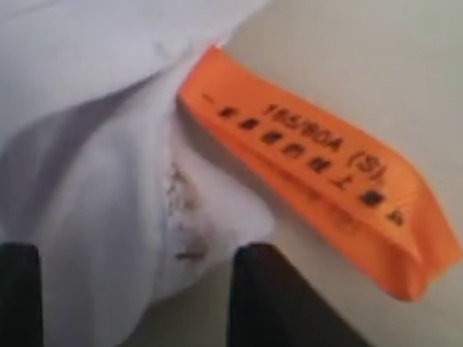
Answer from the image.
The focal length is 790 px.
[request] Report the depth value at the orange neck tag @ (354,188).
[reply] 12.0 centimeters.
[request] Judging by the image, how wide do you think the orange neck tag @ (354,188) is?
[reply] 1.6 centimeters.
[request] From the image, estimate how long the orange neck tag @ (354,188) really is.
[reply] 5.6 centimeters.
